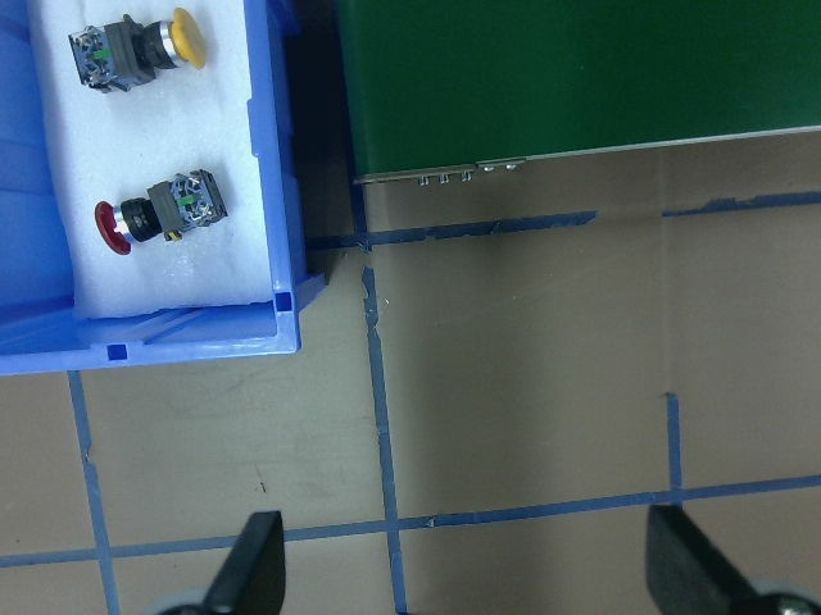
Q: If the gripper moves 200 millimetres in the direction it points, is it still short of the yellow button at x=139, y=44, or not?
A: Yes.
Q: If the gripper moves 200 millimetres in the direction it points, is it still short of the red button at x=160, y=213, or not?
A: Yes.
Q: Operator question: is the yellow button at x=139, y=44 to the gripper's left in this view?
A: Yes.
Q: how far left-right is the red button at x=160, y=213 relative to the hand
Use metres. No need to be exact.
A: 0.18 left
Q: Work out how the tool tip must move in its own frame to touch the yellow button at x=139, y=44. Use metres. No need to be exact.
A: 0.20 left, 0.21 up, 0.25 forward
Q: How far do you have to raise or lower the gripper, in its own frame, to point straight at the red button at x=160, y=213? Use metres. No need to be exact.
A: 0.09 up
